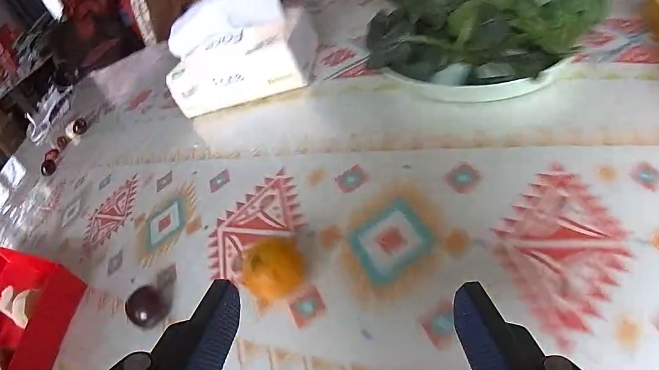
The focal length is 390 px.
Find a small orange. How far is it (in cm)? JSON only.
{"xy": [272, 265], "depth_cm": 18.5}
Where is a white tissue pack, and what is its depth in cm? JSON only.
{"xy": [240, 46], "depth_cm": 32.5}
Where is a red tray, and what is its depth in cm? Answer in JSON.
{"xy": [37, 345], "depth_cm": 20.7}
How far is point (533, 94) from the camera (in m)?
0.244
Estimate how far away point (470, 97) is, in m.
0.249
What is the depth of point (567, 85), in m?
0.240
